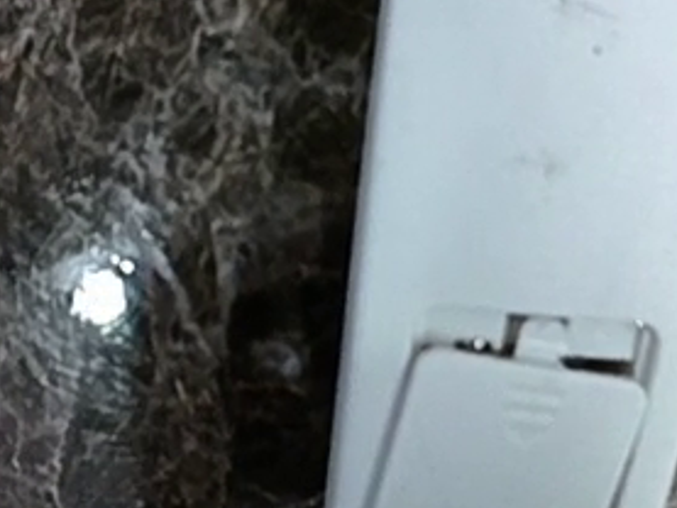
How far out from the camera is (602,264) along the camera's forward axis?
7.5 cm

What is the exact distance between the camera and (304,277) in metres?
0.10

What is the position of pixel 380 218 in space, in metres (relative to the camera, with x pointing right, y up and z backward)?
(0.004, 0.003, -0.074)

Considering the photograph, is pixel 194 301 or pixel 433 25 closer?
pixel 433 25

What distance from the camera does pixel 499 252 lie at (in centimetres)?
7.4

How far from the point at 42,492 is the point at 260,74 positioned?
6.3 cm

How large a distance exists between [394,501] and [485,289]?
23mm

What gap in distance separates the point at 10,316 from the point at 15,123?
0.02 metres

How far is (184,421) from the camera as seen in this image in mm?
102

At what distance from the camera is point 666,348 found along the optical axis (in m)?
0.08

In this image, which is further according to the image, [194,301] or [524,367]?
[194,301]

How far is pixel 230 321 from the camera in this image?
99 mm

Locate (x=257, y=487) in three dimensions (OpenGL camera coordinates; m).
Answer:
(-0.010, -0.030, -0.105)

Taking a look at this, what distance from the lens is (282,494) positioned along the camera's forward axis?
105 millimetres

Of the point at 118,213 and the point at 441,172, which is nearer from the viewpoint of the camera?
the point at 441,172

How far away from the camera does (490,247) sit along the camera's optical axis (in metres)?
0.07

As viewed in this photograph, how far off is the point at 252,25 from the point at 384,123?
0.03 meters

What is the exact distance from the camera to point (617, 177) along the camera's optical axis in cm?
7.2

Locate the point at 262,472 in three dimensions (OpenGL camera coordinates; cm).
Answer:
(-1.0, -2.8, -10.4)

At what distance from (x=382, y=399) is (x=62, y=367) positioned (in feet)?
0.15

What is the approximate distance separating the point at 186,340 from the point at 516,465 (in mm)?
42
